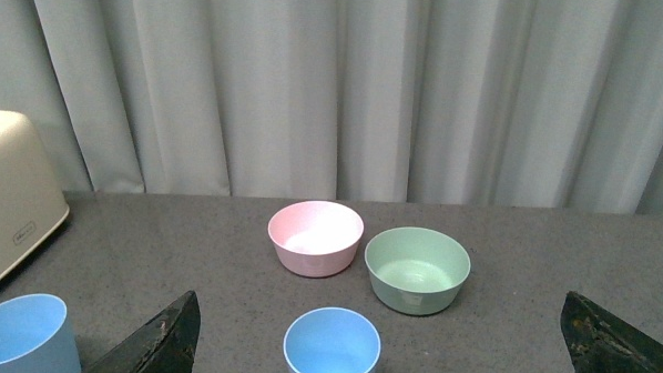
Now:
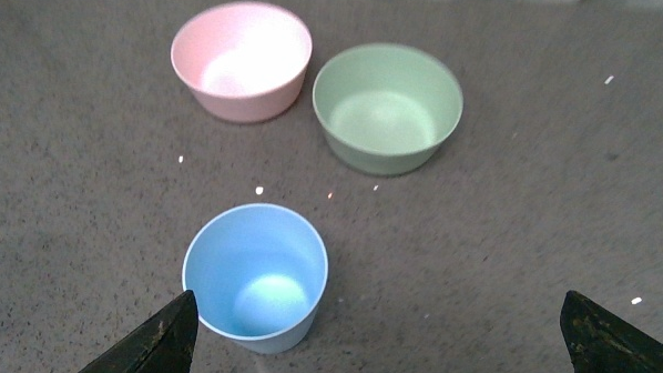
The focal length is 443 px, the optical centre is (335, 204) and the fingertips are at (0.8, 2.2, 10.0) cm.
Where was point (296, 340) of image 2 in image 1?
out of view
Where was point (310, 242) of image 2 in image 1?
[368, 336]
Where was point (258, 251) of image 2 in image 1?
[328, 349]
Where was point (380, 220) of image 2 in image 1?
[414, 345]
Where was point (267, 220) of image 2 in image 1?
[338, 320]
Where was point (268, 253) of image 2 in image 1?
[334, 353]
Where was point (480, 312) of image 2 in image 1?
out of view
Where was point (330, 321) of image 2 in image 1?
out of view
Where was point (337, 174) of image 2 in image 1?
[381, 314]
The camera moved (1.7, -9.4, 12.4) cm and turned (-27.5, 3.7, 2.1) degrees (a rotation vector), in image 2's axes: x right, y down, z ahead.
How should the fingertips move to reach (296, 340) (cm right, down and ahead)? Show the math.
Same point in image 1: out of view, so can't triangulate
Depth ≈ 26.5 cm
Right of the camera = (x − centre x) × depth ÷ focal length = (296 − 335) × 26.5 ÷ 443 = -2.3 cm
Down from the camera = (y − centre y) × depth ÷ focal length = (340 − 204) × 26.5 ÷ 443 = 8.1 cm
Offset = (right, down, depth) − fingertips = (-2.3, 8.1, 26.5) − (0.8, 2.2, 10.0) = (-3.1, 5.9, 16.5) cm
Would closing now pinch that exact spot? no
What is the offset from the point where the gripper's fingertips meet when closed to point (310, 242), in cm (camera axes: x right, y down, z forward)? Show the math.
Same point in image 1: (368, 336)
Lens distortion: small
Corrected for the turn = (368, 336) rotated by (27.5, -3.7, -2.1) degrees = (339, 118)
Parallax in y = 118 − 242 = -124 px
Pixels from centre = 118 − 204 = -86 px
Depth = (focal length × move down − pixels from centre × move ahead) ÷ parallax = (443 × (-9.4) − (-86) × 12.4) ÷ (-124) = (-4164.2 − (-1066.4)) ÷ (-124) = -3097.8 ÷ (-124) = 25.0 cm
Right of the camera = (x − centre x) × depth ÷ focal length = (310 − 335) × 25.0 ÷ 443 = -1.4 cm
Down from the camera = (y − centre y) × depth ÷ focal length = (242 − 204) × 25.0 ÷ 443 = 2.1 cm
Offset = (right, down, depth) − fingertips = (-1.4, 2.1, 25.0) − (0.8, 2.2, 10.0) = (-2.2, -0.1, 15.0) cm
Would closing now pinch that exact spot? no
